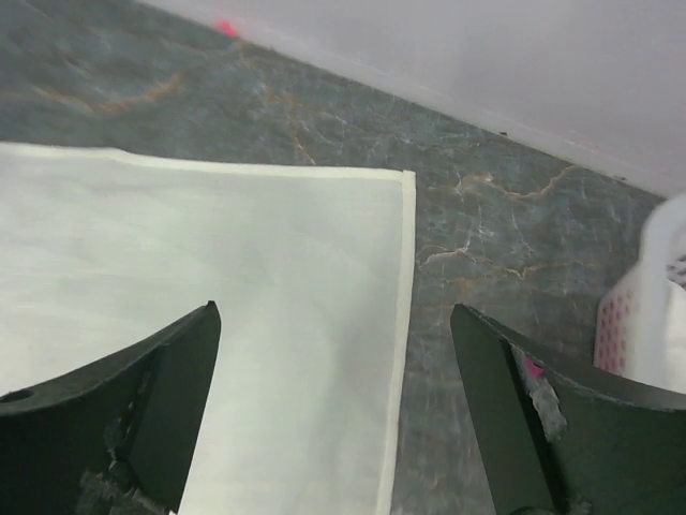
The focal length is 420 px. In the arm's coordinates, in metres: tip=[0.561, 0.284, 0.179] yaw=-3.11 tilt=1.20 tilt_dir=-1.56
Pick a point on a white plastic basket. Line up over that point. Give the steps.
White plastic basket: pixel (632, 311)
Where the gripper would land: (328, 361)
Error right in the picture ≈ 0.155 m
Error up in the picture ≈ 0.014 m
Picture right, in the arm's axes = (cos(yaw), sin(yaw)) = (cos(-3.11), sin(-3.11)) = (-1.000, -0.032)
Picture up, in the arm's axes = (-sin(yaw), cos(yaw)) = (0.032, -1.000)
Move = error right × picture right + error up × picture up = 0.155 × (-1.000, -0.032) + 0.014 × (0.032, -1.000) = (-0.155, -0.019) m
New position = tip + move = (0.561, 0.284) + (-0.155, -0.019) = (0.406, 0.265) m
Distance to move = √((-0.155)² + (-0.019)²) = 0.156 m
Lined up before the move (within 0.02 m)? 0.156 ≥ 0.02, so no
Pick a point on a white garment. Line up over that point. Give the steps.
White garment: pixel (118, 240)
Where the gripper would land: (328, 361)
Error right in the picture ≈ -0.160 m
Error up in the picture ≈ 0.089 m
Picture right, in the arm's axes = (cos(yaw), sin(yaw)) = (cos(-3.11), sin(-3.11)) = (-1.000, -0.032)
Picture up, in the arm's axes = (-sin(yaw), cos(yaw)) = (0.032, -1.000)
Move = error right × picture right + error up × picture up = -0.160 × (-1.000, -0.032) + 0.089 × (0.032, -1.000) = (0.163, -0.084) m
New position = tip + move = (0.561, 0.284) + (0.163, -0.084) = (0.724, 0.200) m
Distance to move = √(0.163² + (-0.084)²) = 0.183 m
Lined up before the move (within 0.02 m)? 0.183 ≥ 0.02, so no
